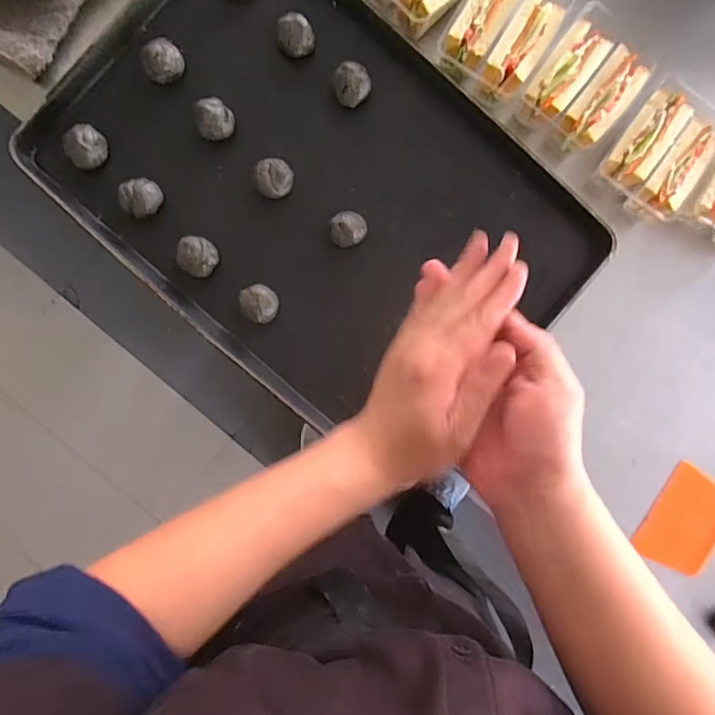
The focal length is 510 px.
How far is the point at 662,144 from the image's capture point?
0.569 metres

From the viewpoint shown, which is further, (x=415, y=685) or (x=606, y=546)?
(x=606, y=546)

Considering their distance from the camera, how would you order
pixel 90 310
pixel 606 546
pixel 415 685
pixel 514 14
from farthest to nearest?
pixel 90 310
pixel 514 14
pixel 606 546
pixel 415 685

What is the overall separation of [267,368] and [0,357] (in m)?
1.208

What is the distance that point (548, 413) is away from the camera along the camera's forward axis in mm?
316

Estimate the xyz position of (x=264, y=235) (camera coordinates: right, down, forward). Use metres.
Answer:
(-0.110, -0.145, 0.608)

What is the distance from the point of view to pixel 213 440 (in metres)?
1.401

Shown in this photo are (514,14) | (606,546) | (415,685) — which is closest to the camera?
(415,685)

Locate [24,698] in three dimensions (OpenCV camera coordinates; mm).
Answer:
(-162, 166, 248)

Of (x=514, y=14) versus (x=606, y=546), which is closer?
(x=606, y=546)

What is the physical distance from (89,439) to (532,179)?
1264 millimetres

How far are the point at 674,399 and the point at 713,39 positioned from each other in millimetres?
479

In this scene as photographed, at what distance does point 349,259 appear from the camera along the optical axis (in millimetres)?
610

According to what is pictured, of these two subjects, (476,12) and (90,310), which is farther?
(90,310)

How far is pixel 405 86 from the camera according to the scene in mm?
599

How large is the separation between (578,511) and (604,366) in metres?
0.367

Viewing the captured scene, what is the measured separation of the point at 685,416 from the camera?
0.650m

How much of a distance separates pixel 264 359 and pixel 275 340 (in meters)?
0.027

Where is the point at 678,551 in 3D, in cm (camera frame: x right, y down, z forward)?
(40.3, 24.3, 63.9)

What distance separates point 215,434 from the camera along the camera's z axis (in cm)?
140.3

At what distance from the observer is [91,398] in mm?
1360

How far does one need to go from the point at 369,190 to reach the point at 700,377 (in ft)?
1.571

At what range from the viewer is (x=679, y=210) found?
58.2 centimetres
